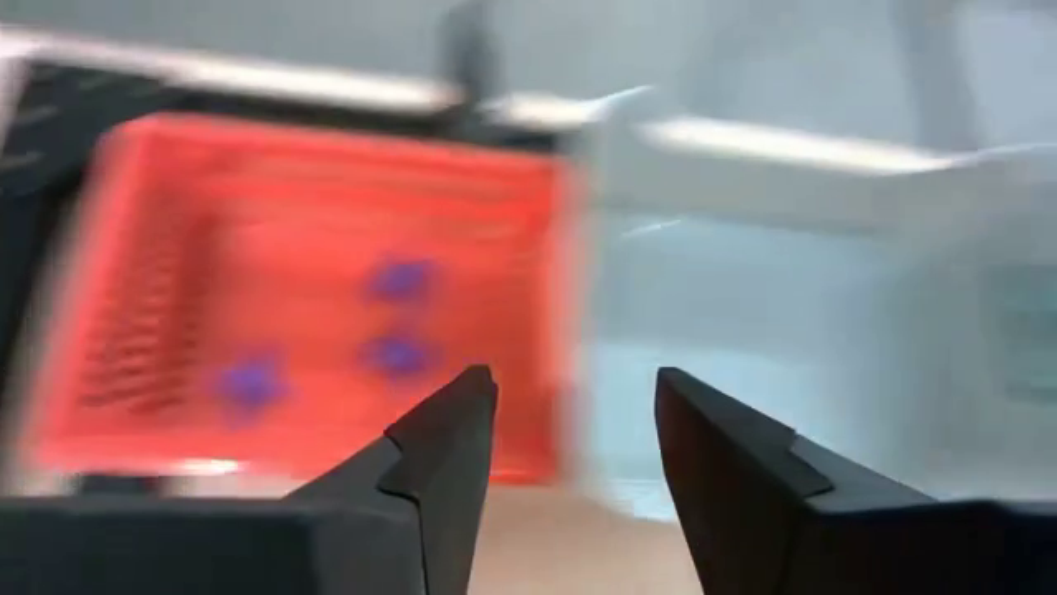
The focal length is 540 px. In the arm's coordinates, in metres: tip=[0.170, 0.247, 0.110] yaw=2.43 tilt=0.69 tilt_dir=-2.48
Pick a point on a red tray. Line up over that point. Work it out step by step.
Red tray: pixel (298, 298)
Going straight down, the gripper lands at: (514, 437)
Offset right in the image ~ -0.088 m
Offset up in the image ~ 0.053 m
Image right, in the arm's axes = (cos(yaw), sin(yaw)) = (cos(2.43), sin(2.43)) = (-0.757, 0.653)
Image up, in the arm's axes = (-sin(yaw), cos(yaw)) = (-0.653, -0.757)
Move = offset right * image right + offset up * image up = -0.088 * (-0.757, 0.653) + 0.053 * (-0.653, -0.757) = (0.032, -0.098) m
New position = tip + move = (0.170, 0.247) + (0.032, -0.098) = (0.202, 0.149) m
Length of the move = sqrt(0.032**2 + (-0.098)**2) = 0.103 m
Already lined up (within 0.02 m)? 0.103 >= 0.02, so no
